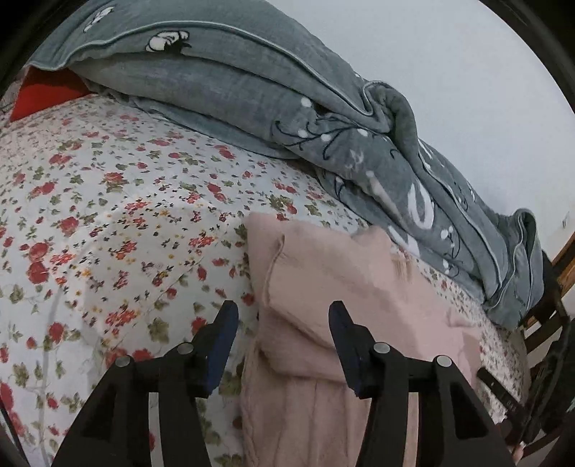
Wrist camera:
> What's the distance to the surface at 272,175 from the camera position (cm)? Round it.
33 cm
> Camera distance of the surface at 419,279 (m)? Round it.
0.32 m
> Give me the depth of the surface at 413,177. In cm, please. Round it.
33 cm
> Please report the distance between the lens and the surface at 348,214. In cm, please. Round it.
36 cm
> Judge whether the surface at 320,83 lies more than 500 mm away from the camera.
No
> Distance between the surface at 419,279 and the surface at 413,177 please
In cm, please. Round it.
18 cm
